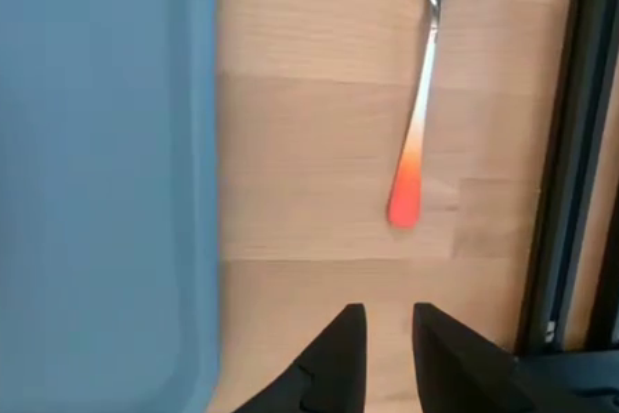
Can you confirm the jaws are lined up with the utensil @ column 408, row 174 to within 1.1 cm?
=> No
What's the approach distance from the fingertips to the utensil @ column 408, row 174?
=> Approximately 15.1 cm
